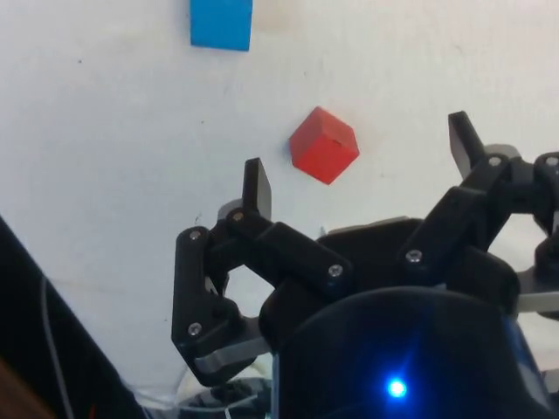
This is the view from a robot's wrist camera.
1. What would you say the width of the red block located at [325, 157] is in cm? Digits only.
6.8
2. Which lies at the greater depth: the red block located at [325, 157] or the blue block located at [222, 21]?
red block
